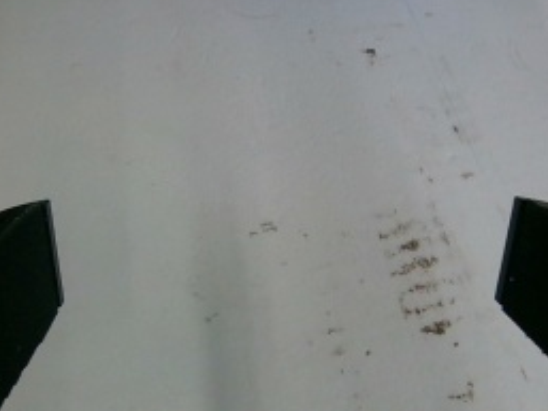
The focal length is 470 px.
What is the distance between the camera and pixel [544, 324]?
A. 9.2cm B. 13.0cm

A

camera to pixel [468, 154] distance pls
A. 29.8cm B. 14.3cm

A

i need the depth for pixel [512, 324]
A. 58.2cm B. 39.1cm C. 26.3cm D. 86.7cm

C

What depth would a depth sensor at the camera report for pixel [259, 224]?
A. 53.0cm B. 105.4cm C. 209.6cm D. 26.6cm

D

Give me the depth of pixel [312, 158].
A. 41.6cm B. 28.5cm C. 19.5cm D. 13.4cm

B

is pixel [303, 399] behind pixel [500, 60] depth-wise
A. Yes B. No

B

